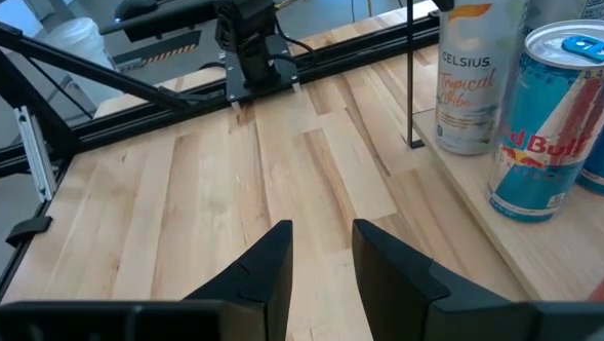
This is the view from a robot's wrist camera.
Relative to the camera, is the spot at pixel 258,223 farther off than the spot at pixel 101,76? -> No.
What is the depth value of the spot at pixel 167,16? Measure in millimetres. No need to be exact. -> Around 888 millimeters.
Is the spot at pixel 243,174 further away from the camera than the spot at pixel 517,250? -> Yes.
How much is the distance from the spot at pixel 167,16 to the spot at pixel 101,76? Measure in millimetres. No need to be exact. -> Estimated: 476 millimeters.
